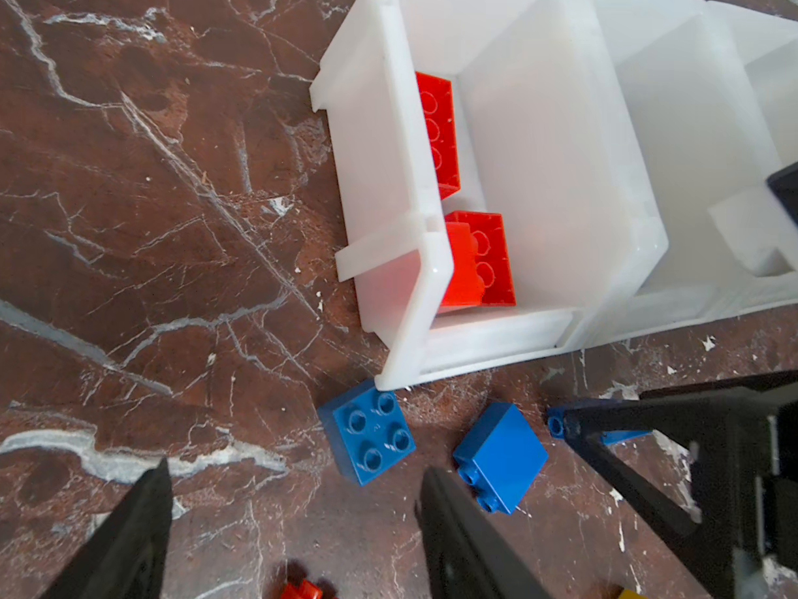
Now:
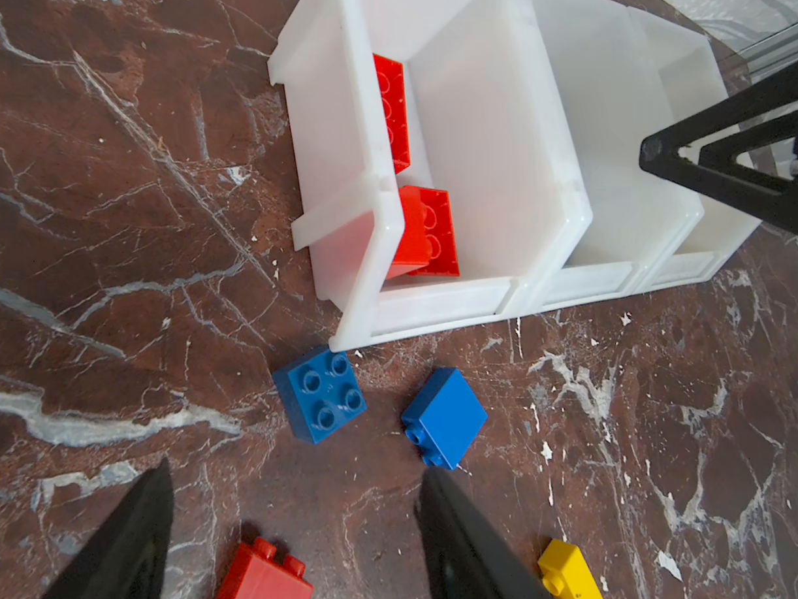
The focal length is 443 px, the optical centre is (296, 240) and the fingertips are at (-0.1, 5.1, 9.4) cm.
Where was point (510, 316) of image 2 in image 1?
[573, 348]
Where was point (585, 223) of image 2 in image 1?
[659, 250]
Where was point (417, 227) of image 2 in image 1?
[468, 262]
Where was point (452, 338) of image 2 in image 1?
[508, 369]
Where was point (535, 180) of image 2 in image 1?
[601, 204]
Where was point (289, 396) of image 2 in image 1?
[335, 434]
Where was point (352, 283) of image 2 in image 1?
[399, 322]
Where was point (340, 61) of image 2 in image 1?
[383, 92]
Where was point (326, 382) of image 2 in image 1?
[373, 422]
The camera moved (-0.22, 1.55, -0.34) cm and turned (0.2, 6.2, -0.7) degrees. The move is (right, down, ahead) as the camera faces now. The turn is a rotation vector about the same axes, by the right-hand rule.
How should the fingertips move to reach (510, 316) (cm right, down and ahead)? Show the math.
Same point in image 1: (573, 348)
Lens distortion: small
Without the rotation = (573, 348) rotated by (-0.2, -6.2, 0.7) degrees = (509, 346)
Disparity in y = 346 - 316 = 30 px
Pixels from centre = 346 - 240 = 106 px
Depth = (focal length * move down - pixels from centre * move ahead) / disparity = (443 * 1.55 - 106 * (-0.34)) / 30 = (686.65 - (-36.04)) / 30 = 722.69 / 30 = 24.1 cm
Right of the camera ≈ 11.7 cm
Down from the camera ≈ 3.9 cm
Offset = (right, down, depth) - fingertips = (11.7, 3.9, 24.1) - (-0.1, 5.1, 9.4) = (11.8, -1.2, 14.7) cm
Between the fingers? no
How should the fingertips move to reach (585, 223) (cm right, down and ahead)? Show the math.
Same point in image 1: (659, 250)
Lens distortion: small
Without the rotation = (659, 250) rotated by (-0.2, -6.2, 0.7) degrees = (585, 255)
Disparity in y = 255 - 223 = 32 px
Pixels from centre = 255 - 240 = 15 px
Depth = (focal length * move down - pixels from centre * move ahead) / disparity = (443 * 1.55 - 15 * (-0.34)) / 32 = (686.65 - (-5.1)) / 32 = 691.75 / 32 = 21.6 cm
Right of the camera = (x - centre x) * depth / focal length = (585 - 296) * 21.6 / 443 = 14.1 cm
Down from the camera = (y - centre y) * depth / focal length = (223 - 240) * 21.6 / 443 = -0.8 cm
Offset = (right, down, depth) - fingertips = (14.1, -0.8, 21.6) - (-0.1, 5.1, 9.4) = (14.2, -5.9, 12.2) cm
Between the fingers? no
